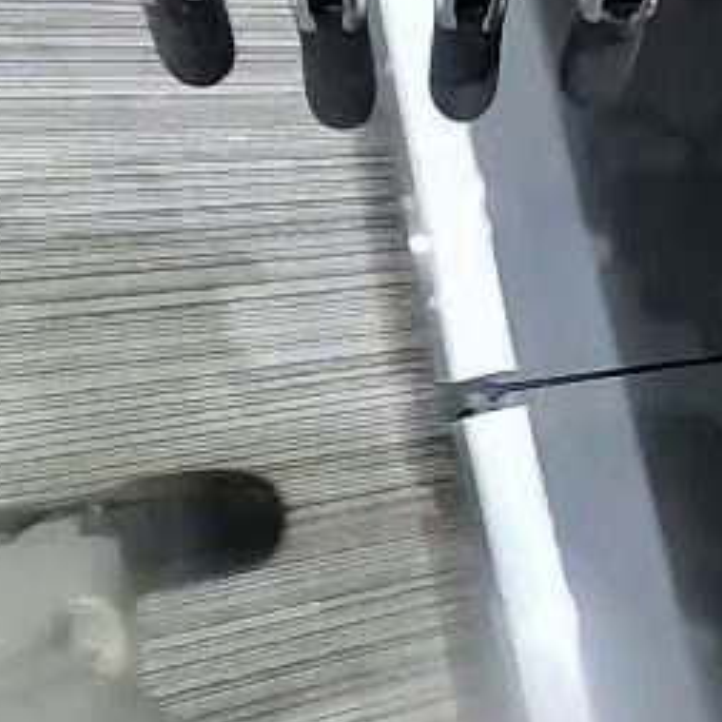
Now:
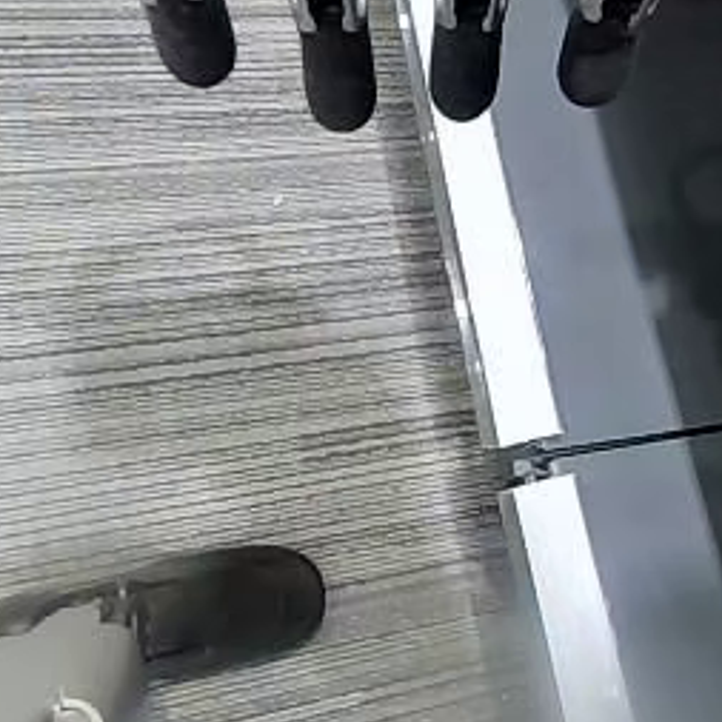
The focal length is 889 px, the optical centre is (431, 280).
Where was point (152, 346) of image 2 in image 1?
[117, 277]
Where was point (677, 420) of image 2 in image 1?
[618, 360]
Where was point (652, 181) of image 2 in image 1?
[604, 136]
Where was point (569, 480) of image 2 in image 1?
[521, 412]
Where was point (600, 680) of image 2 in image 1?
[546, 593]
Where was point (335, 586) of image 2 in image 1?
[292, 507]
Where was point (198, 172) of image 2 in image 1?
[160, 105]
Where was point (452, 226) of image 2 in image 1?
[411, 173]
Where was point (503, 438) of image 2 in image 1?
[456, 372]
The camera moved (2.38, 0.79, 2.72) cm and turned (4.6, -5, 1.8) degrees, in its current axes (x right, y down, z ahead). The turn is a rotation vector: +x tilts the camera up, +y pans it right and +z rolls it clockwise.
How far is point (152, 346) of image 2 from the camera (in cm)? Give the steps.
In image 1: (117, 277)
Lens distortion: small
With the camera's turn undone = (117, 277) rotated by (-4.6, 5, -1.8) degrees = (202, 356)
Parallax in x = 202 − 152 = 50 px
Pixels from centre = 202 − 431 = -229 px
Depth = (focal length × move right − pixels from centre × move ahead) ÷ parallax = (889 × 2.38 − (-229) × 2.72) ÷ 50 = (2115.82 − (-622.88)) ÷ 50 = 2738.7 ÷ 50 = 54.8 cm
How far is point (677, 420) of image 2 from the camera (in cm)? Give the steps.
In image 1: (618, 360)
Lens distortion: small
With the camera's turn undone = (618, 360) rotated by (-4.6, 5, -1.8) degrees = (707, 428)
Parallax in x = 707 − 677 = 30 px
Pixels from centre = 707 − 431 = 276 px
Depth = (focal length × move right − pixels from centre × move ahead) ÷ parallax = (889 × 2.38 − 276 × 2.72) ÷ 30 = (2115.82 − 750.72) ÷ 30 = 1365.1 ÷ 30 = 45.5 cm
